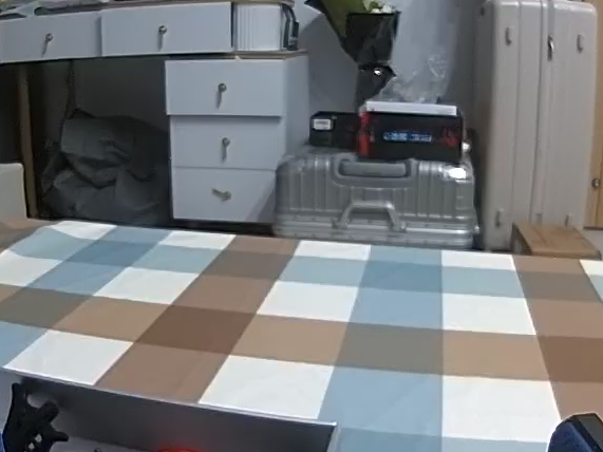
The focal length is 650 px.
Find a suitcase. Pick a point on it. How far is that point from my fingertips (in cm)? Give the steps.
Where the fingertips would meet: at (285, 407), depth ≈ 12.9 cm
Suitcase: at (340, 196), depth ≈ 150.9 cm
Forward = object depth - fingertip depth = 150.9 - 12.9 = 138.0 cm
Right of the fingertips ≈ 14.0 cm
Down from the fingertips ≈ -10.9 cm
Straight-line distance = √(forward² + right² + down²) = √(138.0² + 14.0² + (-10.9)²) = 139.1 cm
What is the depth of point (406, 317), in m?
0.440
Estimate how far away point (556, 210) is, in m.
1.599
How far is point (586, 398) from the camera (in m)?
0.326
